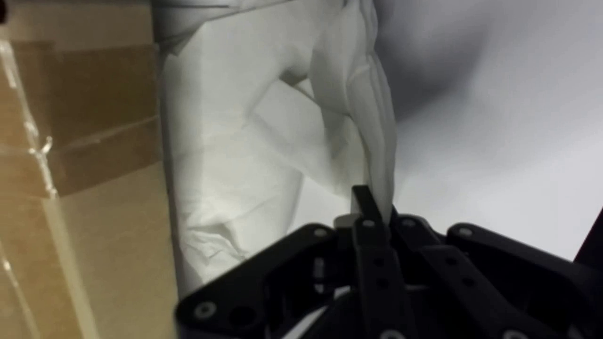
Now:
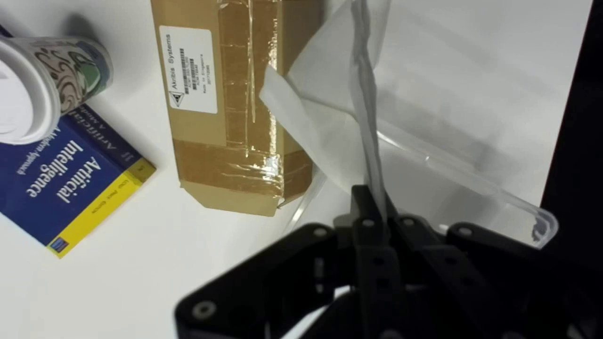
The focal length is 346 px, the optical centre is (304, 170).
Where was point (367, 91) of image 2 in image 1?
moved
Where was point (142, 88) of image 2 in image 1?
out of view
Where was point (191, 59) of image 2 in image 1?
out of view
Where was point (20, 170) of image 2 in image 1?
out of view
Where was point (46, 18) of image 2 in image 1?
out of view
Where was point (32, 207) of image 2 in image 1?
out of view
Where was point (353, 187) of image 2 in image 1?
on the gripper
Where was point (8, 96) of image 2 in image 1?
out of view
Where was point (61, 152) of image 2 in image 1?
out of view
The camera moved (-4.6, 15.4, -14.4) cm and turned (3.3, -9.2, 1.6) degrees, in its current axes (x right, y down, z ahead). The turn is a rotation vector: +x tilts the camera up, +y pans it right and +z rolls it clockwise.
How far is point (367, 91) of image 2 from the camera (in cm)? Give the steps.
Same point in image 1: it moved, so can't triangulate
Depth by eye ≈ 15.0 cm
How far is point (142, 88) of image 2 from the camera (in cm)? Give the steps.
Same point in image 1: out of view, so can't triangulate
Depth by eye ≈ 38.5 cm
